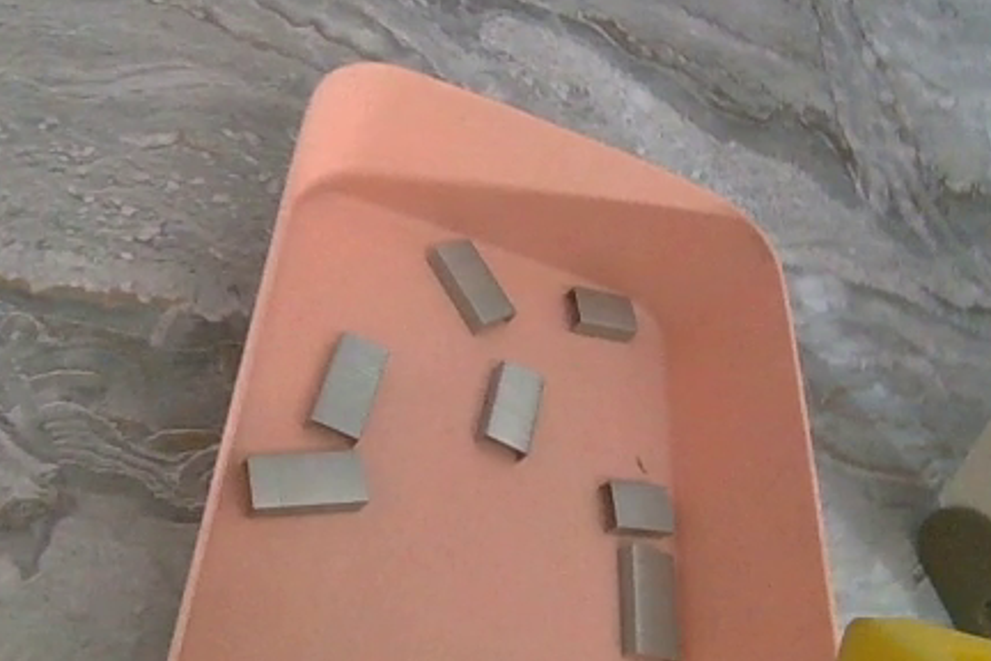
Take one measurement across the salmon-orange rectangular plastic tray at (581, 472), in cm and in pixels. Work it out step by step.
True size ~ 13.3 cm
Edges: (216, 472), (813, 472)
Size in the image = 813 - 216 = 597 px
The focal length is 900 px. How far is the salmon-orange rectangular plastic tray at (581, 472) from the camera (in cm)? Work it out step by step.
Distance = focal length * true size / size in the image = 900 * 13.3 / 597 = 20.1 cm
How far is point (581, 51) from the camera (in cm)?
32.7
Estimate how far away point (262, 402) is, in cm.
21.0
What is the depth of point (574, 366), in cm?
25.0
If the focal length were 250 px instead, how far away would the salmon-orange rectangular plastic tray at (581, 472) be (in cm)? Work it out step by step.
Distance = focal length * true size / size in the image = 250 * 13.3 / 597 = 5.6 cm
